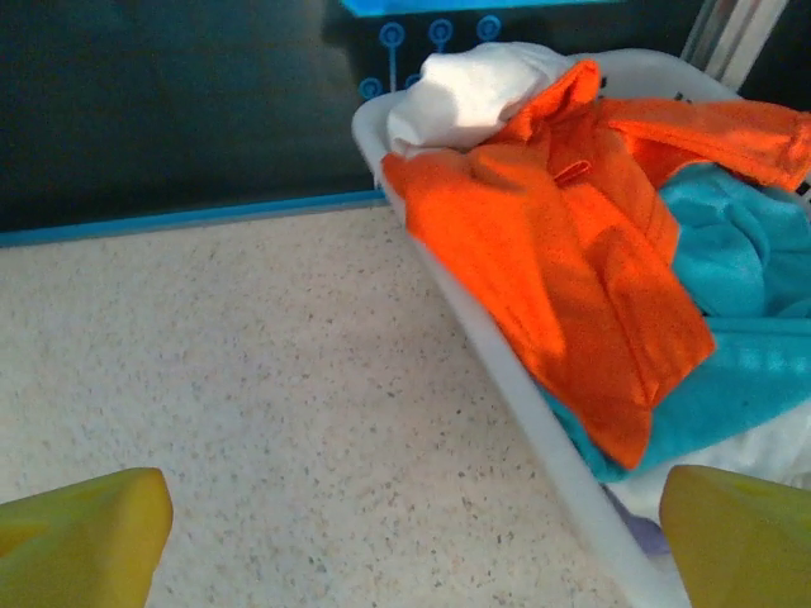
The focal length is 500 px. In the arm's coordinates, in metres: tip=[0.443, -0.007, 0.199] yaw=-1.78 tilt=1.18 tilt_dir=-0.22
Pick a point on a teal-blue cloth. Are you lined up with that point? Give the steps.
Teal-blue cloth: pixel (748, 318)
Spot straight below the gripper: below the image
Offset right in the image ≈ 0.170 m
Offset up in the image ≈ 0.121 m
Image right, in the arm's axes = (cos(yaw), sin(yaw)) = (cos(-1.78), sin(-1.78)) = (-0.208, -0.978)
Image up, in the arm's axes = (-sin(yaw), cos(yaw)) = (0.978, -0.208)
Move = offset right × image right + offset up × image up = 0.170 × (-0.208, -0.978) + 0.121 × (0.978, -0.208) = (0.083, -0.191) m
Goal = tip + move = (0.443, -0.007) + (0.083, -0.191) = (0.526, -0.198) m
Distance to move = √(0.083² + (-0.191)²) = 0.208 m
Lined up (within 0.02 m)? 0.208 ≥ 0.02, so no
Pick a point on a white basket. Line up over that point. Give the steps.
White basket: pixel (507, 380)
Spot straight below the gripper: below the image
Offset right in the image ≈ 0.040 m
Offset up in the image ≈ 0.076 m
Image right, in the arm's axes = (cos(yaw), sin(yaw)) = (cos(-1.78), sin(-1.78)) = (-0.208, -0.978)
Image up, in the arm's axes = (-sin(yaw), cos(yaw)) = (0.978, -0.208)
Move = offset right × image right + offset up × image up = 0.040 × (-0.208, -0.978) + 0.076 × (0.978, -0.208) = (0.066, -0.055) m
Goal = tip + move = (0.443, -0.007) + (0.066, -0.055) = (0.509, -0.062) m
Distance to move = √(0.066² + (-0.055)²) = 0.086 m
Lined up before the move (within 0.02 m)? 0.086 ≥ 0.02, so no
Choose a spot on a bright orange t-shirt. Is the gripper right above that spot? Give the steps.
Bright orange t-shirt: pixel (558, 240)
Spot straight below the gripper: below the image
Offset right in the image ≈ 0.079 m
Offset up in the image ≈ 0.163 m
Image right, in the arm's axes = (cos(yaw), sin(yaw)) = (cos(-1.78), sin(-1.78)) = (-0.208, -0.978)
Image up, in the arm's axes = (-sin(yaw), cos(yaw)) = (0.978, -0.208)
Move = offset right × image right + offset up × image up = 0.079 × (-0.208, -0.978) + 0.163 × (0.978, -0.208) = (0.143, -0.111) m
Goal = tip + move = (0.443, -0.007) + (0.143, -0.111) = (0.586, -0.118) m
Distance to move = √(0.143² + (-0.111)²) = 0.181 m
Lined up (within 0.02 m)? 0.181 ≥ 0.02, so no
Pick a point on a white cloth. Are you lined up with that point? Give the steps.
White cloth: pixel (469, 94)
Spot straight below the gripper: below the image
Offset right in the image ≈ 0.039 m
Offset up in the image ≈ 0.273 m
Image right, in the arm's axes = (cos(yaw), sin(yaw)) = (cos(-1.78), sin(-1.78)) = (-0.208, -0.978)
Image up, in the arm's axes = (-sin(yaw), cos(yaw)) = (0.978, -0.208)
Move = offset right × image right + offset up × image up = 0.039 × (-0.208, -0.978) + 0.273 × (0.978, -0.208) = (0.259, -0.095) m
Goal = tip + move = (0.443, -0.007) + (0.259, -0.095) = (0.702, -0.102) m
Distance to move = √(0.259² + (-0.095)²) = 0.276 m
Lined up (within 0.02 m)? 0.276 ≥ 0.02, so no
